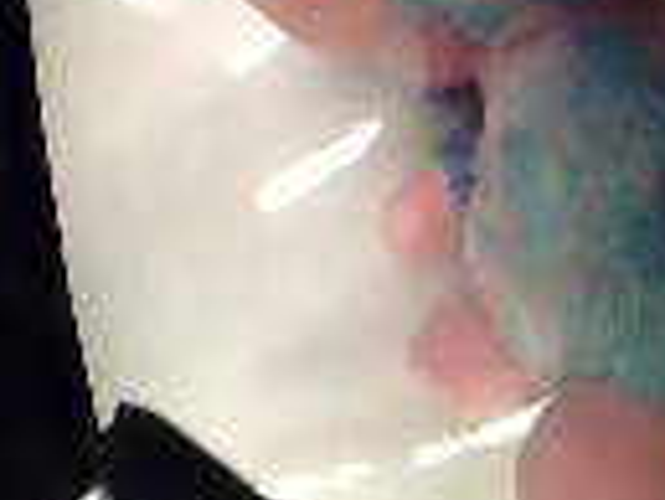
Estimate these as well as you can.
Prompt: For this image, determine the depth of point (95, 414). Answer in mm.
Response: about 139 millimeters

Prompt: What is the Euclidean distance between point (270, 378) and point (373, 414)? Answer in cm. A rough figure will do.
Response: about 4 centimeters

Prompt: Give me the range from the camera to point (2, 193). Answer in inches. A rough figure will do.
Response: about 4 inches

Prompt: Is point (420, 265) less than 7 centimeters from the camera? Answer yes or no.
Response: no

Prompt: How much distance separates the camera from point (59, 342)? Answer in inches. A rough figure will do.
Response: about 5 inches

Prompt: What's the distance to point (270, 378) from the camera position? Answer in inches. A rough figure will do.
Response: about 5 inches

